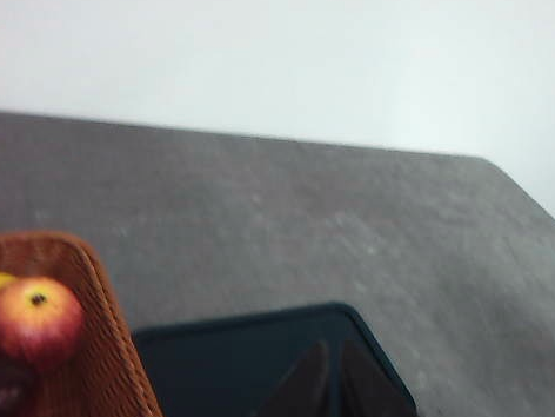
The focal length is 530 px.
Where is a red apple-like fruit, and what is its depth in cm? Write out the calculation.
Pixel: (32, 320)
Edges: (17, 359), (52, 279)
Apparent size = sqrt((52 - 17)**2 + (359 - 279)**2) = 87 px
Real size ~ 6.2 cm
Distance = focal length * real size / apparent size = 530 * 6.2 / 87 = 37.8 cm
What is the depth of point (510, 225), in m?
1.016
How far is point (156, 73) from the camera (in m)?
0.733
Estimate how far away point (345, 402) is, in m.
0.102
